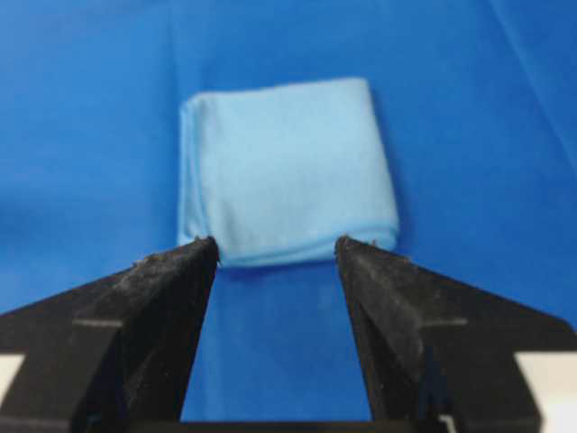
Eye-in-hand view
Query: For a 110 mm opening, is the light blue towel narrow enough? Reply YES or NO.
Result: NO
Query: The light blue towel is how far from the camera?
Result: Close to 414 mm.
